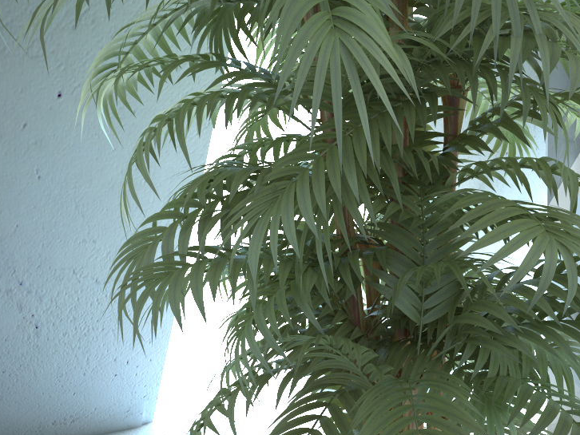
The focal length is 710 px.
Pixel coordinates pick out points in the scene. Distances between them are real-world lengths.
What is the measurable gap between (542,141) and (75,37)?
151cm

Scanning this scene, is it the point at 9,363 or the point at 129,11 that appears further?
the point at 9,363

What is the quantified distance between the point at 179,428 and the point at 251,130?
186 cm

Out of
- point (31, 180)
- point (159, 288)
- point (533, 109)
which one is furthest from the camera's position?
point (31, 180)

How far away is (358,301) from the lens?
1.05 metres

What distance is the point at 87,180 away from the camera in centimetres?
195

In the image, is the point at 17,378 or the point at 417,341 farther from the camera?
the point at 17,378

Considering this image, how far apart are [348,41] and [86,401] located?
229 cm

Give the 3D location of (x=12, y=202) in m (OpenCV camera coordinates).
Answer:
(-0.73, -0.04, 1.91)

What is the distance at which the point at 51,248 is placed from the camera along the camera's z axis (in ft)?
6.77

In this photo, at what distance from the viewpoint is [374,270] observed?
0.96 meters

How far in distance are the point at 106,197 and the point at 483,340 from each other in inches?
53.9

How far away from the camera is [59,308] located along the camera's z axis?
224cm

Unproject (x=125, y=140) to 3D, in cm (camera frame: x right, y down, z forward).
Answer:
(-43, -21, 190)

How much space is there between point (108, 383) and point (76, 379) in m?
0.13

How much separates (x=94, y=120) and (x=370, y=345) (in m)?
1.09

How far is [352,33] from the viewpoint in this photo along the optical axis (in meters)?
0.63

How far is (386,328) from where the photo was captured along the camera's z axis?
1.03 metres

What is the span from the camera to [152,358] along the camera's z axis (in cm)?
259

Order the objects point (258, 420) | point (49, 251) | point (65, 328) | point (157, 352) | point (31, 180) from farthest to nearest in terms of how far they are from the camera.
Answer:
point (258, 420)
point (157, 352)
point (65, 328)
point (49, 251)
point (31, 180)

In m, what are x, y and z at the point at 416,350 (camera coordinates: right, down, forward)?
(0.17, 0.18, 0.97)

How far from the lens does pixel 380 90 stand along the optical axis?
610mm
